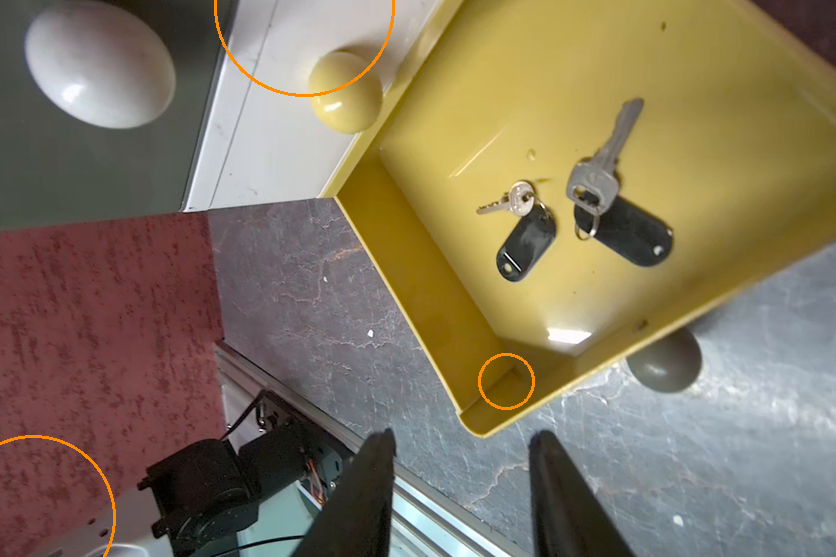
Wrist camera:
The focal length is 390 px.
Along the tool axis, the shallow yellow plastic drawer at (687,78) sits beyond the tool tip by 114mm.
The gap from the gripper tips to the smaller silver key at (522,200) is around 152mm.
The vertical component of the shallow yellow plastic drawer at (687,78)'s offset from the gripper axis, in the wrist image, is 70mm up.
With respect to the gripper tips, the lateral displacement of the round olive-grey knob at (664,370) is 83mm right.
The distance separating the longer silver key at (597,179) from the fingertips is 144mm.
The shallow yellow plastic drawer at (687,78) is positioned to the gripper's right.
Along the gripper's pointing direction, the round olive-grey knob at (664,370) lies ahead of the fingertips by 54mm.
